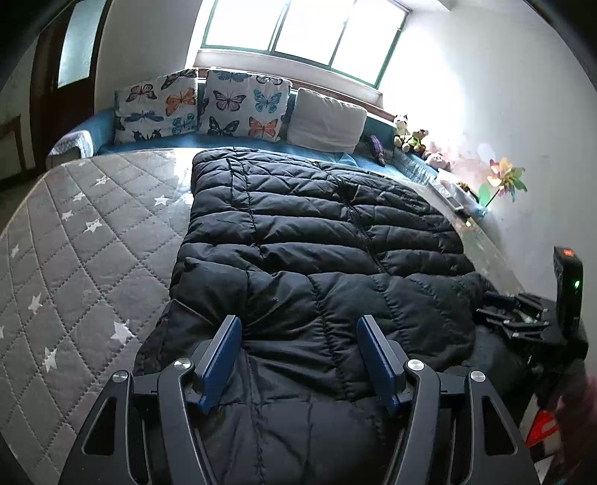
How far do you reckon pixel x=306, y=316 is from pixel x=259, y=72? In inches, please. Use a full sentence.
The segment joining pixel x=306, y=316 and pixel x=259, y=72 has a length of 103.3 in.
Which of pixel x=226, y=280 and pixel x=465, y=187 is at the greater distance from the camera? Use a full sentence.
Depth comparison of pixel x=226, y=280 and pixel x=465, y=187: the farther is pixel x=465, y=187.
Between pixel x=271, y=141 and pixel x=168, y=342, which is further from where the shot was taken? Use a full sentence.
Seen from the camera, of pixel x=168, y=342 and pixel x=271, y=141 the further one is pixel x=271, y=141.
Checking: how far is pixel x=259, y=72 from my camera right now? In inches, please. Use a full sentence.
The estimated depth of pixel x=259, y=72 from the camera is 71.0 in.
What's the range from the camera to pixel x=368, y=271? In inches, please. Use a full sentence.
Seen from the camera, pixel x=368, y=271 lies at a depth of 9.3 in.
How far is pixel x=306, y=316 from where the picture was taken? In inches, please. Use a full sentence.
Pixel x=306, y=316 sits 6.1 in from the camera.
